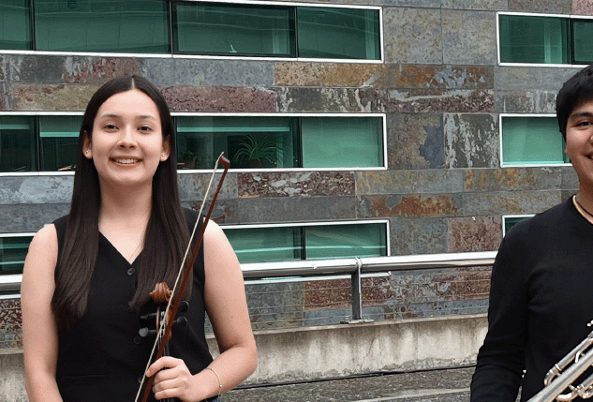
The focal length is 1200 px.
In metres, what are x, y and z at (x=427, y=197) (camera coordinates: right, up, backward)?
(1.98, 0.06, -18.10)

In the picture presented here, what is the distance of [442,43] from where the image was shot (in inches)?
719

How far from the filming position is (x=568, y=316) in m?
2.79

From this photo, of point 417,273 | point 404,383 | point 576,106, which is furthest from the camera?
point 417,273

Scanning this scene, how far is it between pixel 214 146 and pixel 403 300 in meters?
3.42

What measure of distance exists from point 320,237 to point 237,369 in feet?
47.0

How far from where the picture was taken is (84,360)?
3.09 m

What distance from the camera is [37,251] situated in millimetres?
3114

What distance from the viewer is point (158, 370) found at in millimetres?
2960

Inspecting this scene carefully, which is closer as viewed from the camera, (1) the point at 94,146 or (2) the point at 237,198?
(1) the point at 94,146

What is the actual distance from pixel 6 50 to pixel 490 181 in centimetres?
747

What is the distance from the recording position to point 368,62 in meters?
17.8

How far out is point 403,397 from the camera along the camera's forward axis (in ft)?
32.7

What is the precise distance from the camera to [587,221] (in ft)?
9.32

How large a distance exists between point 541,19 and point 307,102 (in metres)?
4.35

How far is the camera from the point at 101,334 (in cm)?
306

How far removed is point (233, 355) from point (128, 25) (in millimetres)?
13676

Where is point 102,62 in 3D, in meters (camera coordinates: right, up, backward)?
(-2.58, 1.85, -16.22)

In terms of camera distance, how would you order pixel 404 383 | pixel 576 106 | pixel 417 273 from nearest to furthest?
pixel 576 106 < pixel 404 383 < pixel 417 273

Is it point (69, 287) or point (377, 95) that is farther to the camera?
point (377, 95)

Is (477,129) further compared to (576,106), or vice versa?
(477,129)

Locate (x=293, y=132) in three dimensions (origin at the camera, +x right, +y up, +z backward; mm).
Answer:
(-39, 986, -17389)

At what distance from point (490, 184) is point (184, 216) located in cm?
1562
